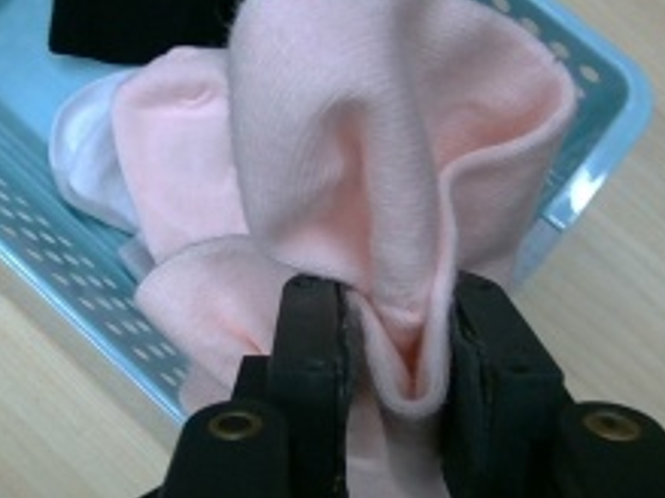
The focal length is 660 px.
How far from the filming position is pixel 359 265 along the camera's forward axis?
95mm

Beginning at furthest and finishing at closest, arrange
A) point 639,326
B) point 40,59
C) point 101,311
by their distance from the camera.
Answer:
point 40,59, point 639,326, point 101,311

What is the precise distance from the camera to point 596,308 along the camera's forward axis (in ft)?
1.040

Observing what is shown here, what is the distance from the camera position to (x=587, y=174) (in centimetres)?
24.1

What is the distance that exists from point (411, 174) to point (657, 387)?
0.279 metres

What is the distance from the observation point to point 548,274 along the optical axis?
0.320 metres

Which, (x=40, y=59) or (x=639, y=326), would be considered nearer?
(x=639, y=326)

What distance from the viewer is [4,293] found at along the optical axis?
0.332 meters

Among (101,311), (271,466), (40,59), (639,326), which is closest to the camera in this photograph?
(271,466)

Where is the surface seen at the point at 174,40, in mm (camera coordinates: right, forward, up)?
(-77, 327, 101)

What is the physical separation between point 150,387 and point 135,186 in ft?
0.306

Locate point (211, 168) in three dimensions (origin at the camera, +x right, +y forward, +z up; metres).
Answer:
(-0.053, 0.291, 0.035)

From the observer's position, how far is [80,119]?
0.327 meters

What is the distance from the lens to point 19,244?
26.2 cm

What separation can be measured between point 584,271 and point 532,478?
26.3 centimetres

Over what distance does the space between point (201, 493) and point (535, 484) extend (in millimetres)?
40

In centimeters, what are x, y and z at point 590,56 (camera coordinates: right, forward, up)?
(9.7, 25.2, 7.2)

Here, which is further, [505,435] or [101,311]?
[101,311]

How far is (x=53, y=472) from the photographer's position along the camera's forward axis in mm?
320

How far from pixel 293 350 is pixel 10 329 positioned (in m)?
0.296

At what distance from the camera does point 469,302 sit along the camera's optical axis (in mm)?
93

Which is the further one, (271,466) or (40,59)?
(40,59)
